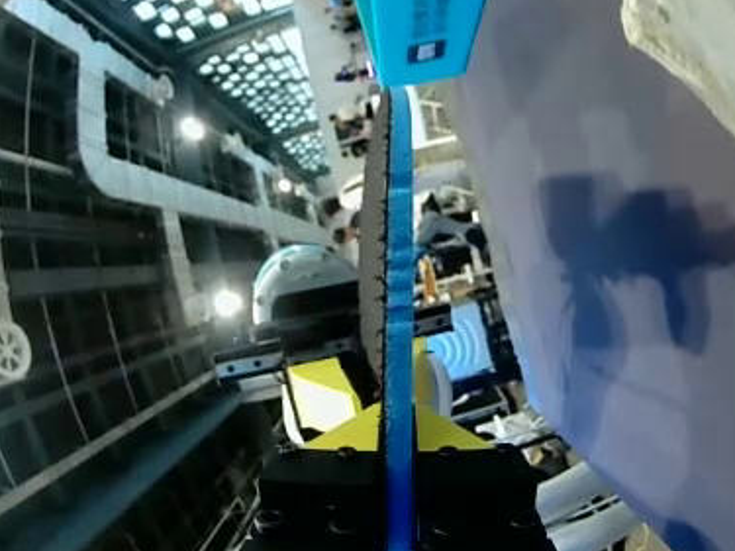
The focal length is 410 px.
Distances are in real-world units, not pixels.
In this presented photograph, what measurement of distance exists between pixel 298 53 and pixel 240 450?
23.334ft

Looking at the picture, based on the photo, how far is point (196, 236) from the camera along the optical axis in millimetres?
6678

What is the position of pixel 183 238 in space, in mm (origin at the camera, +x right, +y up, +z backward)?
(-3097, 589, -6415)

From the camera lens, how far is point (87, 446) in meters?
4.070

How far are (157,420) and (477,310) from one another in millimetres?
4790

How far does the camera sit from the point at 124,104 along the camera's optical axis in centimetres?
550.6

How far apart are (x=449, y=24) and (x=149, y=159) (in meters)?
6.888

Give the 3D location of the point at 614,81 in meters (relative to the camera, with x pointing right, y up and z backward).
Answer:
(0.177, 0.140, -0.235)

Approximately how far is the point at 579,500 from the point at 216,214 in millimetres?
6877

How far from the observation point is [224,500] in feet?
19.290

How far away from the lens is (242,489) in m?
6.380

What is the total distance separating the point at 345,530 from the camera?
0.068 meters

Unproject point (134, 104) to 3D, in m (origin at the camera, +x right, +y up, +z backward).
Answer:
(-4.005, 2.791, -5.737)

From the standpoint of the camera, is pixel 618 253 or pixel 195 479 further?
pixel 195 479

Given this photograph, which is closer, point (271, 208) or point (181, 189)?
point (181, 189)

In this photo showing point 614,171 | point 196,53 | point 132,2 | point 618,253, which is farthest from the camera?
point 196,53

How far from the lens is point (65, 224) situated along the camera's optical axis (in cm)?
443.5

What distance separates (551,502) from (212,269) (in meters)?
6.538

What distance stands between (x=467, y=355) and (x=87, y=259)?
499.7cm

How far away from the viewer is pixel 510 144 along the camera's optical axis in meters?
0.511

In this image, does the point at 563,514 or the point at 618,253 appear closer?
the point at 618,253

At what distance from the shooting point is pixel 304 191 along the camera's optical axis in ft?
26.200

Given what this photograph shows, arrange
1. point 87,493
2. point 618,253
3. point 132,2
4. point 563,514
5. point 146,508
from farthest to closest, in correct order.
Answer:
point 132,2 → point 146,508 → point 87,493 → point 563,514 → point 618,253
